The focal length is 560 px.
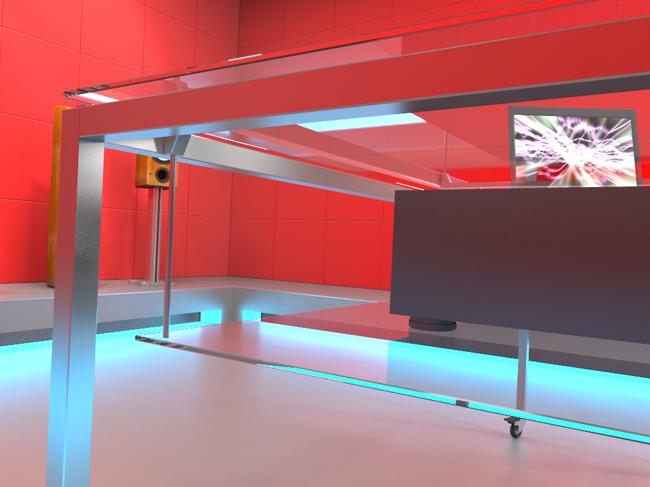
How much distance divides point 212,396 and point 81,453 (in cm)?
164

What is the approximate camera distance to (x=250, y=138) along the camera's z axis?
0.62 meters

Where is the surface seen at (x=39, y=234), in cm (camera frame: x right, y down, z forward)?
(-178, -5, 351)

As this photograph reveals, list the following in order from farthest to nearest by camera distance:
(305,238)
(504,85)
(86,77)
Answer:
(305,238)
(86,77)
(504,85)

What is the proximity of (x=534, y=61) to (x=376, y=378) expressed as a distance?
233 millimetres

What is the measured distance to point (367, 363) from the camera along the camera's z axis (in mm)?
445

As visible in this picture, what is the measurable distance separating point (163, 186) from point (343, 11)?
199 cm

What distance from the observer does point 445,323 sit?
63 cm

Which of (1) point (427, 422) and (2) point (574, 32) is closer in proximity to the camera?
(2) point (574, 32)

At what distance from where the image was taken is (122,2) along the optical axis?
3.94 metres

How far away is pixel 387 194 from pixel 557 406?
1.95 feet

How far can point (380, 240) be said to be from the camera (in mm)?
4125

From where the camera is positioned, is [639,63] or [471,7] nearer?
[639,63]

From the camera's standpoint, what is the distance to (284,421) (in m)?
1.79

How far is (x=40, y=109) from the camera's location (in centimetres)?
348

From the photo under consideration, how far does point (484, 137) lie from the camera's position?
0.55m

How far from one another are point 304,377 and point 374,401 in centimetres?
42

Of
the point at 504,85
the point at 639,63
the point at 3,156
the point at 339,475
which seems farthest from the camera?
the point at 3,156

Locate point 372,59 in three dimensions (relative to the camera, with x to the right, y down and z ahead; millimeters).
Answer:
(26, -100, 307)

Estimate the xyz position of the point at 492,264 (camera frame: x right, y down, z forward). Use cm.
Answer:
(17, 2, 58)

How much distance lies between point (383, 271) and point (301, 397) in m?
2.13

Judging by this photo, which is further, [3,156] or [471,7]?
[471,7]

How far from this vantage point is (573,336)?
0.64 meters
